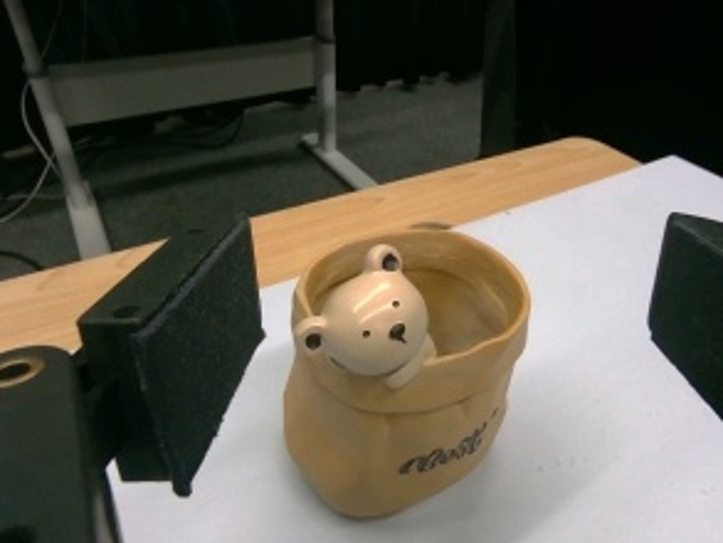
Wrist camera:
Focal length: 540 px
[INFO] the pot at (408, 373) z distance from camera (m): 0.147
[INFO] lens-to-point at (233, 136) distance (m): 1.935
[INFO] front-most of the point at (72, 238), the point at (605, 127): point at (605, 127)
